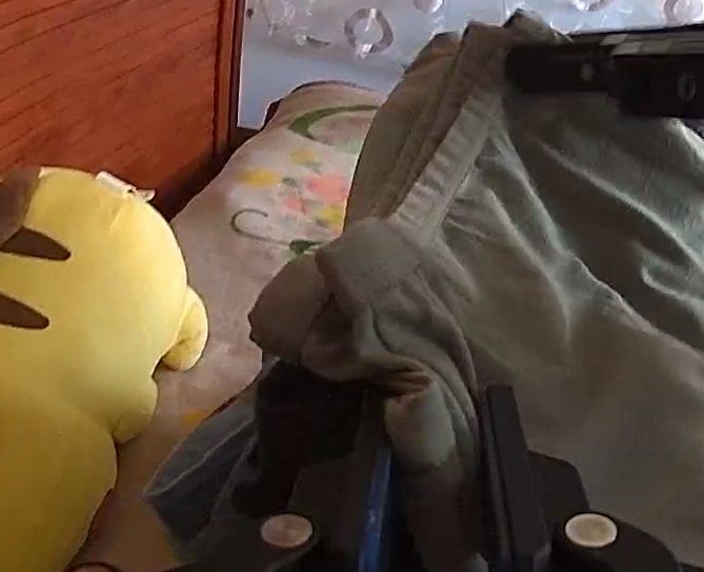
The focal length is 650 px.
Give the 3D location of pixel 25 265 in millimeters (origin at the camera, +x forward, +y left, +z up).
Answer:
(459, 255, 12)

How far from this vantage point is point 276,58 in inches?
80.04

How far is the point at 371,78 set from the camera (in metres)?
2.00

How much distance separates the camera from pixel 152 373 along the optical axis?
0.55 meters

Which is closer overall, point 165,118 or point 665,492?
point 665,492

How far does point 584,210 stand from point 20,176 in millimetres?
461

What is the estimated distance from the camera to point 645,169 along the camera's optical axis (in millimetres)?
216

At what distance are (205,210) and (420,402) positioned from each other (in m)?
0.81

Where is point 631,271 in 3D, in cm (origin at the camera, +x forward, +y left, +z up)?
(20.1, -9.2, 0.4)

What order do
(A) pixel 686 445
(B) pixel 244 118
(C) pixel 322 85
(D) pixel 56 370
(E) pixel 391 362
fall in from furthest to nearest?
(B) pixel 244 118
(C) pixel 322 85
(D) pixel 56 370
(A) pixel 686 445
(E) pixel 391 362

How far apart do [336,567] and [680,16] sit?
2.04 m

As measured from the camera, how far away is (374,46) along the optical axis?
76.26 inches

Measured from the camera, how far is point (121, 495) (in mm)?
478

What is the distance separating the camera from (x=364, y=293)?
0.12 metres

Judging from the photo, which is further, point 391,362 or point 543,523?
point 391,362

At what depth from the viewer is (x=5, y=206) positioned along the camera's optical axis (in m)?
0.46

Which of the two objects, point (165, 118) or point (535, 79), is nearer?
point (535, 79)

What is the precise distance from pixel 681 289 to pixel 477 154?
0.281 ft

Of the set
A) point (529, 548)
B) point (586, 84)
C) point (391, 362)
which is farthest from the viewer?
point (586, 84)

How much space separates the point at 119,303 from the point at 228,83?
0.74 m

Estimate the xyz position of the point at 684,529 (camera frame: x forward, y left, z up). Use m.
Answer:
(0.123, -0.072, -0.056)

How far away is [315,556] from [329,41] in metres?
2.06

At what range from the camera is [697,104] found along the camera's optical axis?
0.14m
